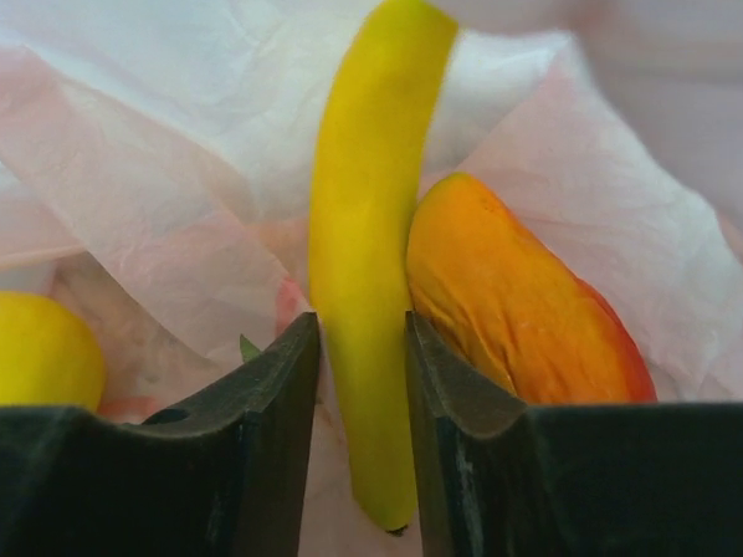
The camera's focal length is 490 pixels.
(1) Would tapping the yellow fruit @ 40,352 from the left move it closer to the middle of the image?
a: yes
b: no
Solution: a
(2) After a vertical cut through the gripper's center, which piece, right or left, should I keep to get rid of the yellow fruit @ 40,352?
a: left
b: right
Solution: b
